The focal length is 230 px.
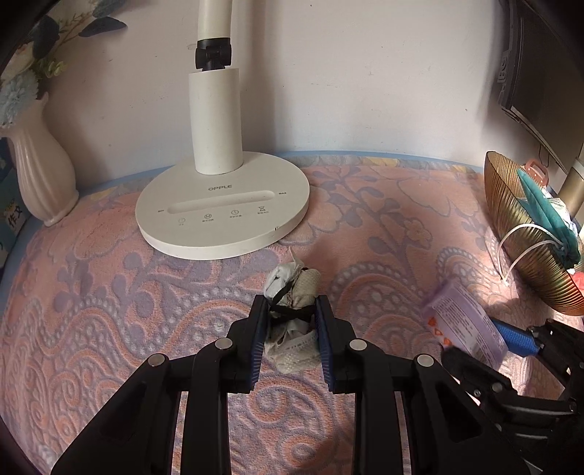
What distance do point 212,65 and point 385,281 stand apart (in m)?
0.220

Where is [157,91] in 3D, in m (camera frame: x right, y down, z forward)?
(-0.154, -0.178, 0.182)

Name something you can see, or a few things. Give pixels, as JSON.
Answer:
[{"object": "pale vase", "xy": [40, 183]}]

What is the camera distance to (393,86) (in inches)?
9.01

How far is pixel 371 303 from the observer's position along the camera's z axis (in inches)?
5.33

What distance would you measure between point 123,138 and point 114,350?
10.07 inches

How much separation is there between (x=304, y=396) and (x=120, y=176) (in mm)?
342

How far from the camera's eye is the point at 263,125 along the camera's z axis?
0.253 metres

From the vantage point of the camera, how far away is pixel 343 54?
19.3cm

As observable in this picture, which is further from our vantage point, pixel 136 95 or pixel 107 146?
pixel 107 146

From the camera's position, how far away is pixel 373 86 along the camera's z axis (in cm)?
22.9

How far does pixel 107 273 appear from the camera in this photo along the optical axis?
0.132 meters

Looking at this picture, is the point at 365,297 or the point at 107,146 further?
the point at 107,146

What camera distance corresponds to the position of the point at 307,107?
244 mm

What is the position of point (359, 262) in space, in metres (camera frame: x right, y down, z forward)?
(0.050, 0.013, 0.156)

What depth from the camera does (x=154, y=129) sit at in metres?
0.217

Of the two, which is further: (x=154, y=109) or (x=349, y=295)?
(x=154, y=109)

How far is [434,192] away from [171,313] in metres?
0.292
